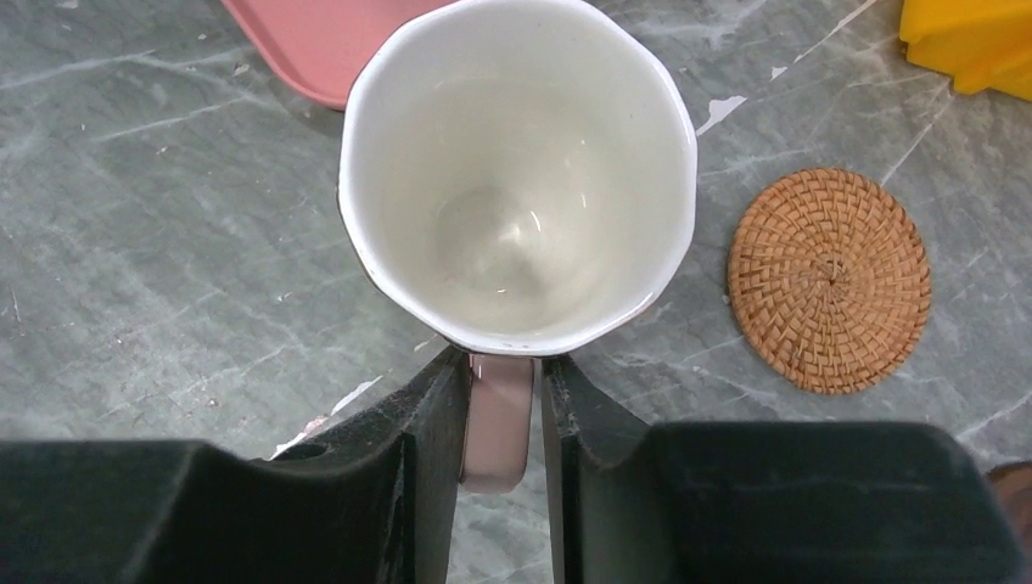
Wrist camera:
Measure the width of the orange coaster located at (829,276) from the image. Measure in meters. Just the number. 0.105
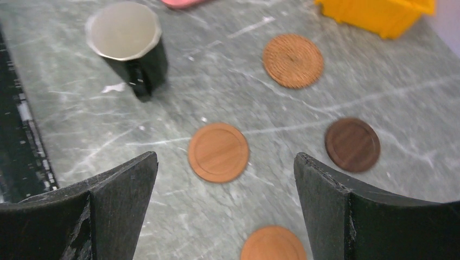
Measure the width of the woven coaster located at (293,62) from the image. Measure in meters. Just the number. 0.106
